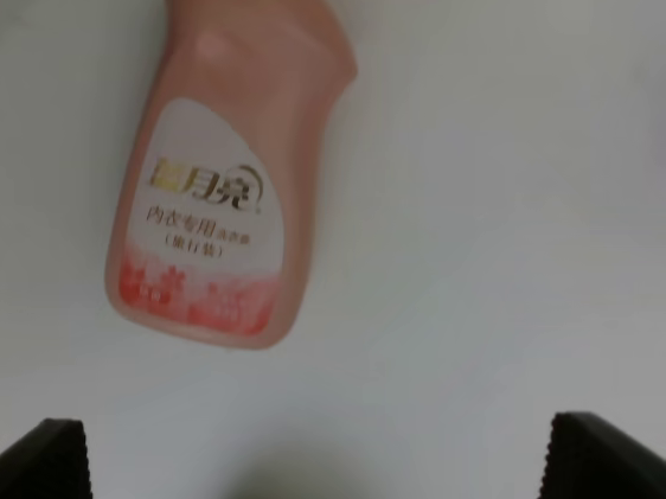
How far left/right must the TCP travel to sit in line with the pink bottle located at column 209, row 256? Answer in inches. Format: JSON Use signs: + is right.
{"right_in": -0.9}
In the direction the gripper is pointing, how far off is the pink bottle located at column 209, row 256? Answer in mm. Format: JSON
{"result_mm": 60}
